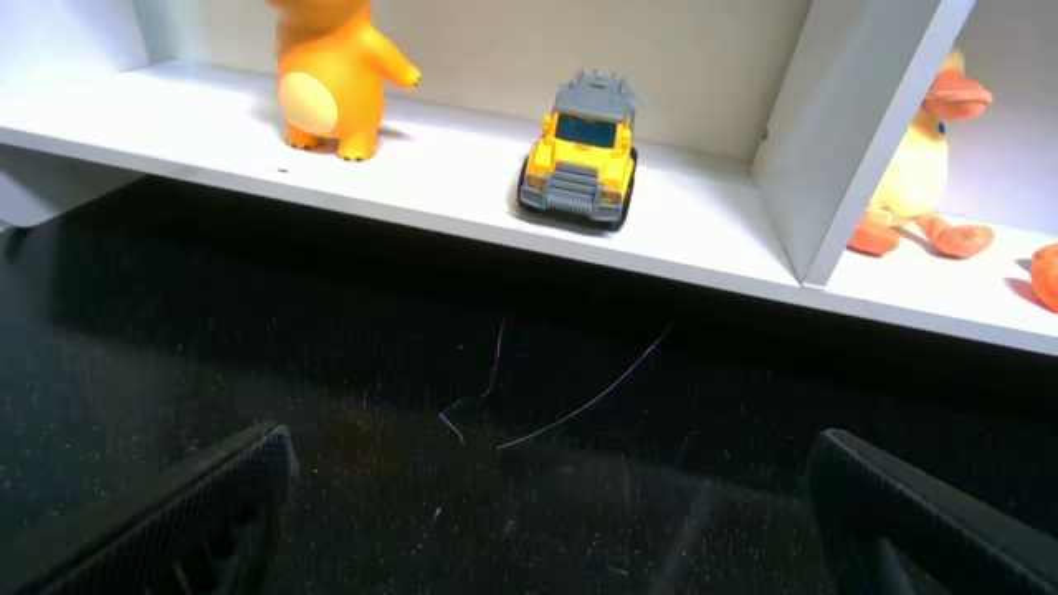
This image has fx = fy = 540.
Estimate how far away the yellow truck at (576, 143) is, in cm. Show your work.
Actual size ≈ 5.3 cm
Opposite edges: (540, 134), (634, 160)
Apparent size = √((634 − 540)² + (160 − 134)²) = 98 px
Depth = focal length × actual size ÷ apparent size = 540 × 5.3 ÷ 98 = 29.2 cm
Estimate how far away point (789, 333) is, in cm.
41.6
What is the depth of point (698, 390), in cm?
34.9
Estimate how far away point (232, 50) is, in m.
0.475
